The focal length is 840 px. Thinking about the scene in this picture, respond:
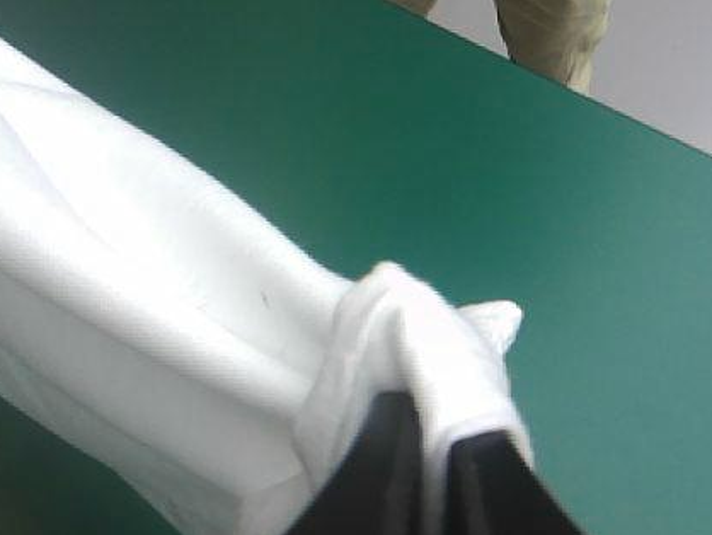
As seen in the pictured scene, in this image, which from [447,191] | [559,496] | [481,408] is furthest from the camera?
[447,191]

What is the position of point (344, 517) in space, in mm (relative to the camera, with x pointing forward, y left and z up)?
(86, 1, -25)

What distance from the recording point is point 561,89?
2.396ft

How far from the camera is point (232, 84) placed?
736 mm

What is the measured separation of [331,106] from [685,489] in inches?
16.13

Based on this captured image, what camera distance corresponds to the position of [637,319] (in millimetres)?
590

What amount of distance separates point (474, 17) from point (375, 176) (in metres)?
1.62

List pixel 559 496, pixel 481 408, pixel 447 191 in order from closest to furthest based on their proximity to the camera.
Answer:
pixel 481 408, pixel 559 496, pixel 447 191

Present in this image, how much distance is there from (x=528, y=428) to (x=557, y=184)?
21.6 centimetres

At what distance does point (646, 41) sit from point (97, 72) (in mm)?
1635

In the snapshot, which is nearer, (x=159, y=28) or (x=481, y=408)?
(x=481, y=408)

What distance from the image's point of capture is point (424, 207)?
65.2 cm

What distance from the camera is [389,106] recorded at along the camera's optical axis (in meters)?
0.72

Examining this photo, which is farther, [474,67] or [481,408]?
[474,67]

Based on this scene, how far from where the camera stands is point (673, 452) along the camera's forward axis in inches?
20.92

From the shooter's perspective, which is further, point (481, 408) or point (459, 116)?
point (459, 116)

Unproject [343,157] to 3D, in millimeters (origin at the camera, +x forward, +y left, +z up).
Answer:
(684, 10, 90)

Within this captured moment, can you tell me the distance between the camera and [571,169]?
0.68 meters

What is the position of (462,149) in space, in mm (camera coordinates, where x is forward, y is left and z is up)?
(689, -88, 98)

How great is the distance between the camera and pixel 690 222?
64.1 cm

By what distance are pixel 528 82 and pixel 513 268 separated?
0.686 ft

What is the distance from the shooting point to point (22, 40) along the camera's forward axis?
770 millimetres

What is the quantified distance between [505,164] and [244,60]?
254 mm
